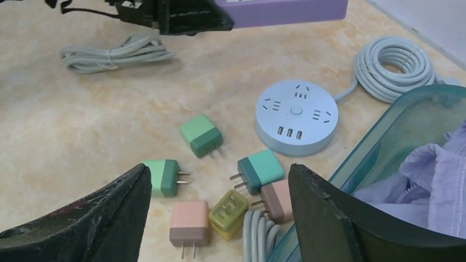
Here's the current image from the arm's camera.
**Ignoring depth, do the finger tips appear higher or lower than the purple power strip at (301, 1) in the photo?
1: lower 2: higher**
1

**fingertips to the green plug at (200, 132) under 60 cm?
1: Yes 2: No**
1

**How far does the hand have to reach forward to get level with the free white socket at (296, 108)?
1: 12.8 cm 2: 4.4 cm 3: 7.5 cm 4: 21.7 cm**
4

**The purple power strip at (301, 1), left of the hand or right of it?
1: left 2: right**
2

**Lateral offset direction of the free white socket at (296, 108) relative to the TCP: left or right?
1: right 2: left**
1

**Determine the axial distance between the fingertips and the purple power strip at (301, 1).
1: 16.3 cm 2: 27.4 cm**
2

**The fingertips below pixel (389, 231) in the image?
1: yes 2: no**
2

